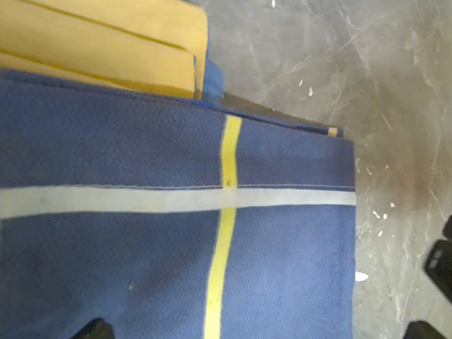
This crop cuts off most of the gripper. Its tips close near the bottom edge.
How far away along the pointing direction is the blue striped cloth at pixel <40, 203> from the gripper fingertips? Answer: 0.019m or so.
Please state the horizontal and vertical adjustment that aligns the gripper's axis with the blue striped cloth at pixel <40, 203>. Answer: The gripper should go 0.068m to the left and 0.034m up.
